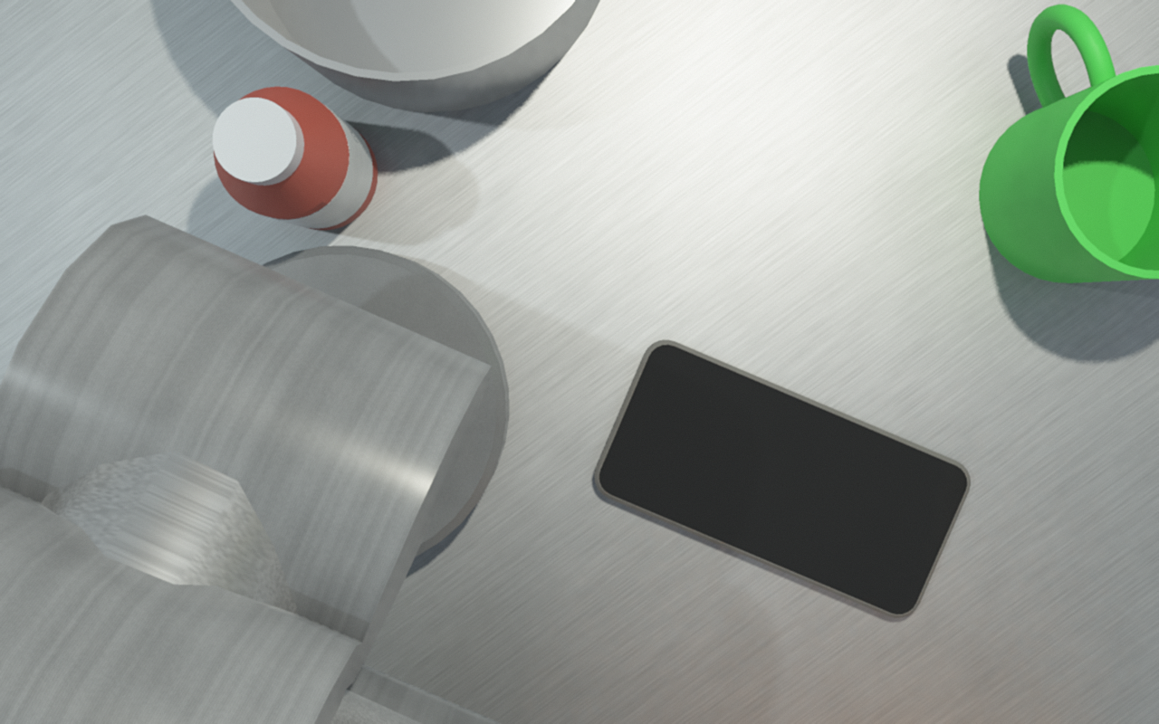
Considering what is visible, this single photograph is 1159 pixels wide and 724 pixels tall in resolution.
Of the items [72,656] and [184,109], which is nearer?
[72,656]

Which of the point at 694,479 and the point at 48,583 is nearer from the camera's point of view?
the point at 48,583

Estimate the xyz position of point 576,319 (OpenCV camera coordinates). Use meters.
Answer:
(-0.001, -0.019, 0.581)

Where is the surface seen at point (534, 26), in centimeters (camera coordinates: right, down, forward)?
(-2.0, -14.9, 57.1)

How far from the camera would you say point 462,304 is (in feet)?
1.80

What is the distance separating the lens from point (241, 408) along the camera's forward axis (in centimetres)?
35.0

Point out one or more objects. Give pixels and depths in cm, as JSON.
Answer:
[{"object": "phone", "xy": [781, 479], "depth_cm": 57.6}]

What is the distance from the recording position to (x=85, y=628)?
0.987 feet

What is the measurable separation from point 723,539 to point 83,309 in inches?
12.43

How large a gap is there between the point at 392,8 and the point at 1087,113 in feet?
1.03

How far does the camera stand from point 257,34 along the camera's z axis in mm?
576

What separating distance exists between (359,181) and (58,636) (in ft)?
0.92

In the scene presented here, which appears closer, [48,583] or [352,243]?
[48,583]

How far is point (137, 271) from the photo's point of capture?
364 mm

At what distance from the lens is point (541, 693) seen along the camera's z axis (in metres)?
0.59

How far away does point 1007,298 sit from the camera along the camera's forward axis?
0.58 meters

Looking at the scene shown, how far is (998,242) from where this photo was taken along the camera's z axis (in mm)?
572

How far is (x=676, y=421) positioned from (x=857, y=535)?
3.80 inches
